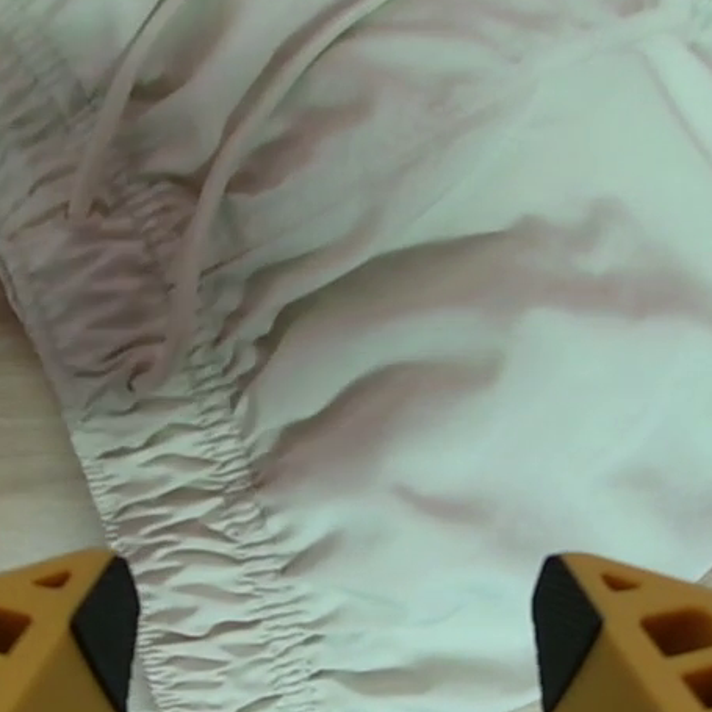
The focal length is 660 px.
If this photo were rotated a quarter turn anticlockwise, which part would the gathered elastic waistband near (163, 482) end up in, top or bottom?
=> bottom
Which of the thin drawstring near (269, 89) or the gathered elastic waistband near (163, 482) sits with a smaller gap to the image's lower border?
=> the gathered elastic waistband
